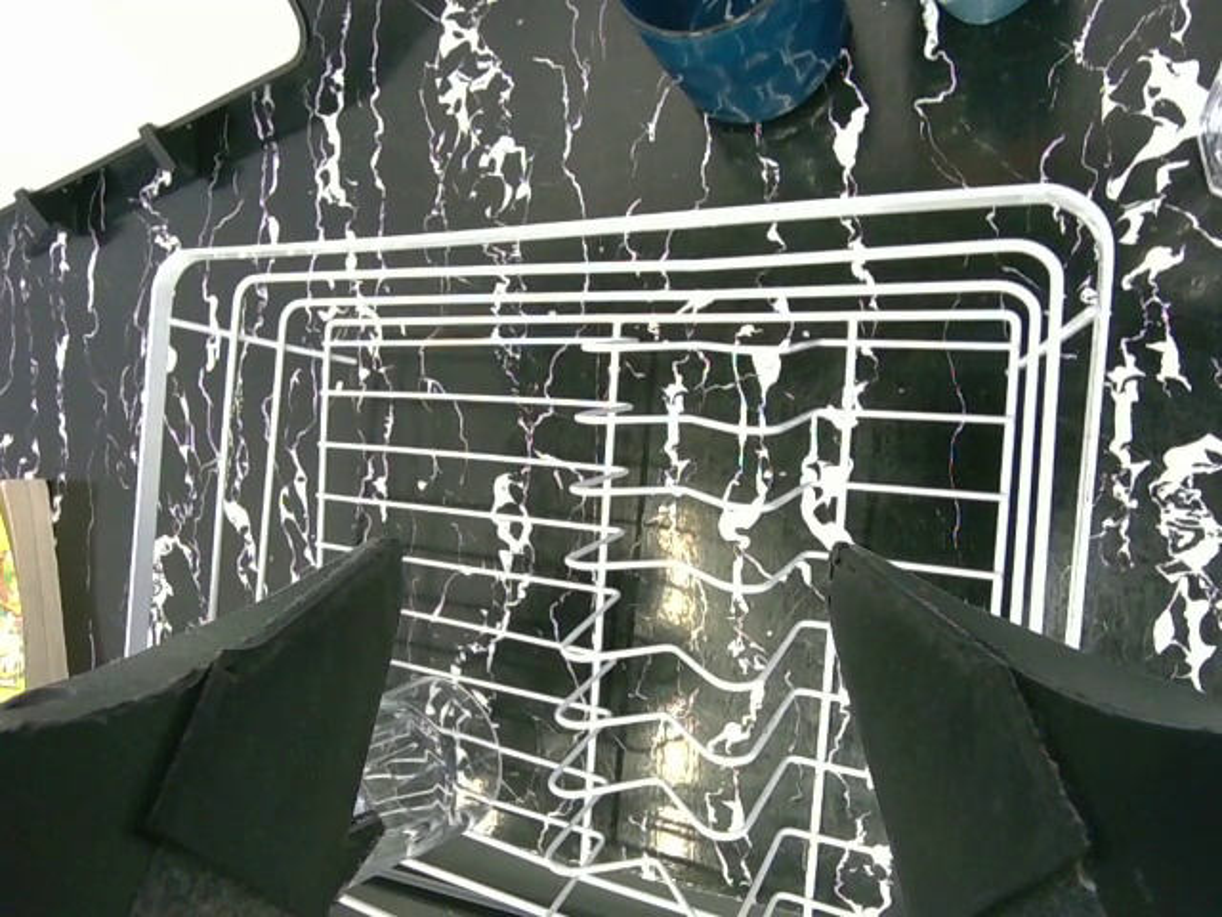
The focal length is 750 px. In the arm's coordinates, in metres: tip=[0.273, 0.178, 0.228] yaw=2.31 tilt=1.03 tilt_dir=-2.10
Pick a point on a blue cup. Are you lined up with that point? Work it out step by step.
Blue cup: at (749, 58)
Spot straight below the gripper: (821, 544)
Error right in the image ≈ -0.010 m
Error up in the image ≈ 0.197 m
Image right, in the arm's axes = (cos(yaw), sin(yaw)) = (cos(2.31), sin(2.31)) = (-0.674, 0.739)
Image up, in the arm's axes = (-sin(yaw), cos(yaw)) = (-0.739, -0.674)
Move = error right × image right + error up × image up = -0.010 × (-0.674, 0.739) + 0.197 × (-0.739, -0.674) = (-0.139, -0.140) m
Goal = tip + move = (0.273, 0.178) + (-0.139, -0.140) = (0.134, 0.038) m
Length of the move = √((-0.139)² + (-0.140)²) = 0.197 m
Lined up (within 0.02 m)? 0.197 ≥ 0.02, so no
